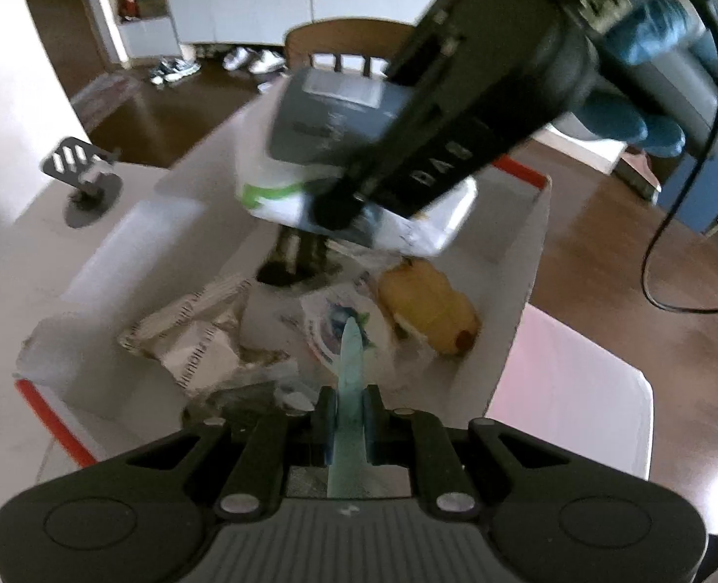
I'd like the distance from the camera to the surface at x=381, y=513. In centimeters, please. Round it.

6 cm

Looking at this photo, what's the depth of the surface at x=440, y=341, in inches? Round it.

10 in

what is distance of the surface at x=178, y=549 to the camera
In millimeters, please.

42 mm

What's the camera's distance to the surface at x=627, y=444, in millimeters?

236 mm

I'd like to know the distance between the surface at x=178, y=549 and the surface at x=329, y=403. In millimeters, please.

78 mm

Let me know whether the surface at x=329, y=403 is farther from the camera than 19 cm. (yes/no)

no

